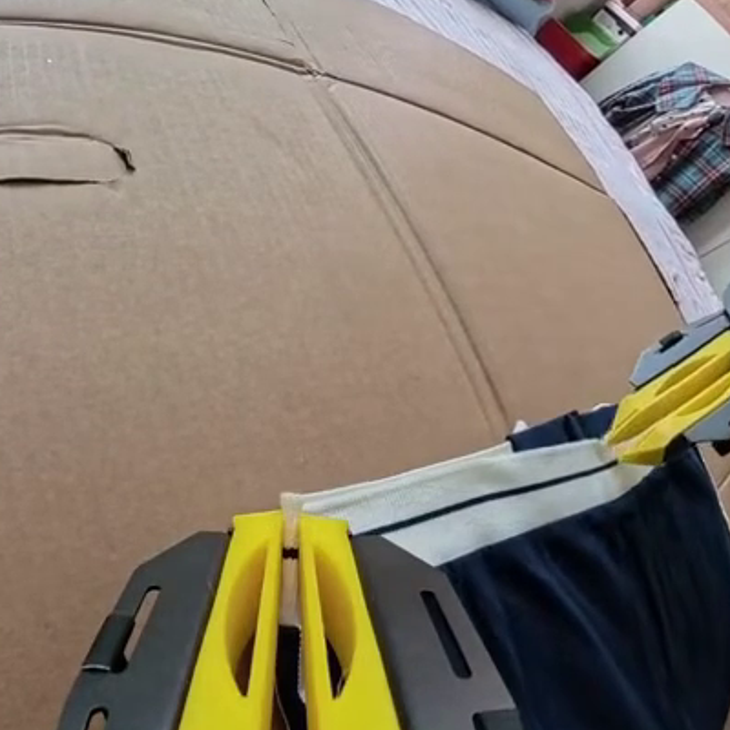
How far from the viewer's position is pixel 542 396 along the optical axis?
18.02 inches

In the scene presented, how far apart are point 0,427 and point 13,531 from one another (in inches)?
1.85

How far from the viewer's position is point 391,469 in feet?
0.992

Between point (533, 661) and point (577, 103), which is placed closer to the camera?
point (533, 661)

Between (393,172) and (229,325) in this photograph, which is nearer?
(229,325)

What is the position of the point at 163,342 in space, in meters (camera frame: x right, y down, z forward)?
(-0.102, -0.015, 0.254)

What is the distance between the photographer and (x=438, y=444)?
0.340 m

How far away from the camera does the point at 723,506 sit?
2.372 ft

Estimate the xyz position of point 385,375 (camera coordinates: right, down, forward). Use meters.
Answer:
(0.014, 0.006, 0.342)

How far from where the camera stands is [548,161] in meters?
0.901

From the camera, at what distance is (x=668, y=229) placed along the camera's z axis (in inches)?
60.79

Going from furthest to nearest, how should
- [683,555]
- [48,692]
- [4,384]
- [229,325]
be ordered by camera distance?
[683,555] → [229,325] → [4,384] → [48,692]

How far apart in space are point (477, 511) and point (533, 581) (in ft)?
0.223

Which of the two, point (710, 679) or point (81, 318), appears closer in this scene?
point (81, 318)

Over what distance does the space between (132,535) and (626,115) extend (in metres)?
2.944

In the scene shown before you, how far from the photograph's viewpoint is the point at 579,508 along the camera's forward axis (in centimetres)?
37.7

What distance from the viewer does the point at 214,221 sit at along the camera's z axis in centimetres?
32.4

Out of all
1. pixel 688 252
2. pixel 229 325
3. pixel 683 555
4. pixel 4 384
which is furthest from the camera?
pixel 688 252

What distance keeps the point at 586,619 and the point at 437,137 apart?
21.52 inches

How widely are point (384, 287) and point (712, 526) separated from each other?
20.90 inches

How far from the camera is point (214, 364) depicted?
0.266m

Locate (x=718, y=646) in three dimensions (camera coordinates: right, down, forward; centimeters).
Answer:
(43.3, 28.6, 46.9)
